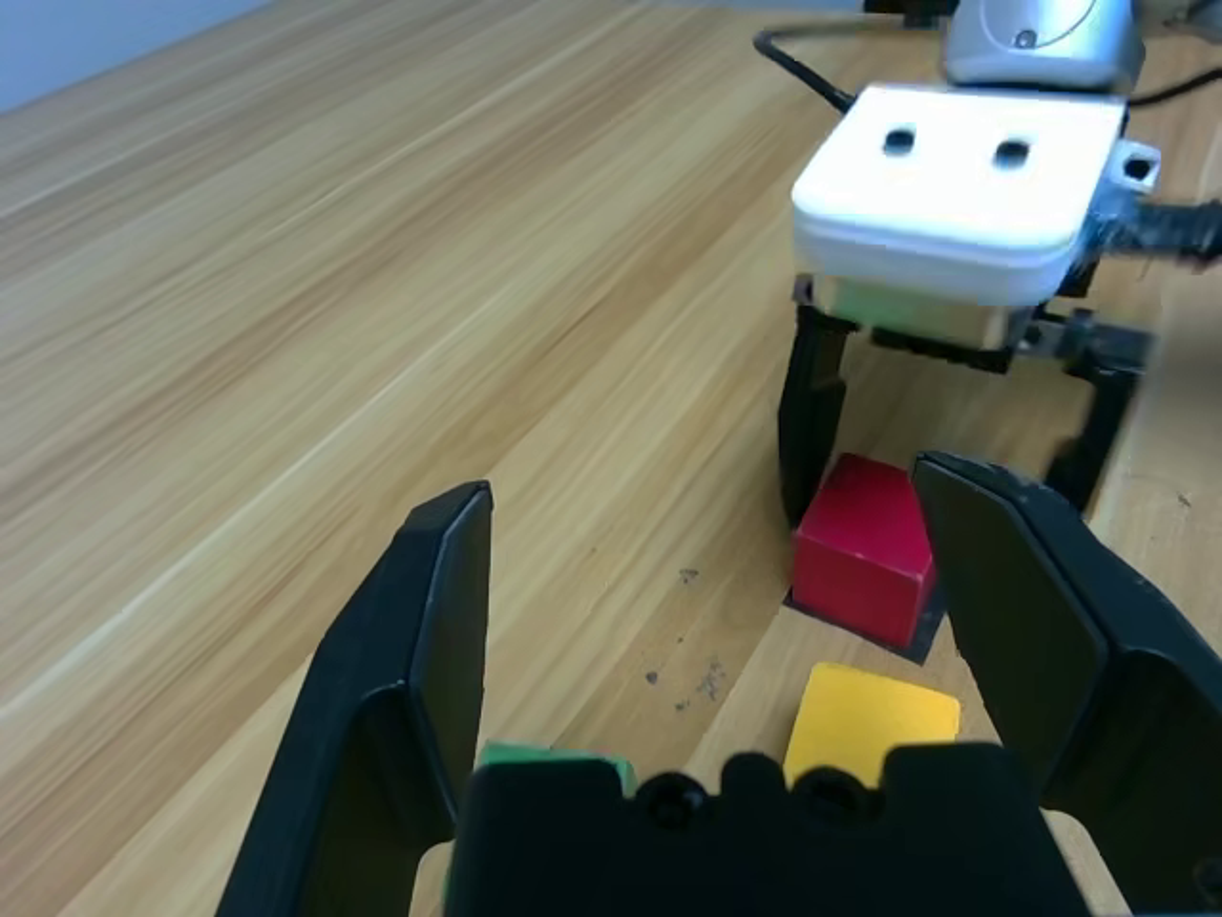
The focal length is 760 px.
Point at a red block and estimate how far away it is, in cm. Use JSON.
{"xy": [863, 558], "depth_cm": 23.2}
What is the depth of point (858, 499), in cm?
24.8
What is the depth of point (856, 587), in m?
0.241
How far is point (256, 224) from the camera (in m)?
0.521
